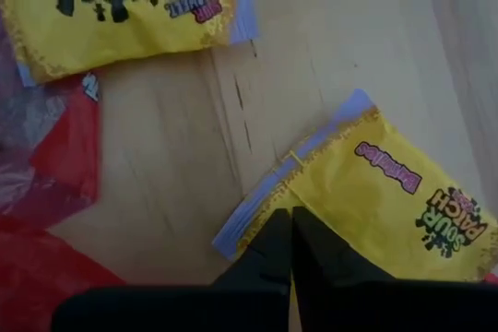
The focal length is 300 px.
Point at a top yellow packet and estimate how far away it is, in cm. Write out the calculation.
Location: (73, 35)
Endpoints: (12, 42), (234, 42)
Size in the image = 234 - 12 = 222 px
Physical size ≈ 6.3 cm
Depth = focal length × physical size / size in the image = 300 × 6.3 / 222 = 8.5 cm
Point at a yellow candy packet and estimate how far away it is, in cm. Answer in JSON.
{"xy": [354, 174], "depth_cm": 10.6}
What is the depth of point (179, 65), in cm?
10.6
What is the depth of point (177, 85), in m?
0.105
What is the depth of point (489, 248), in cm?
10.3
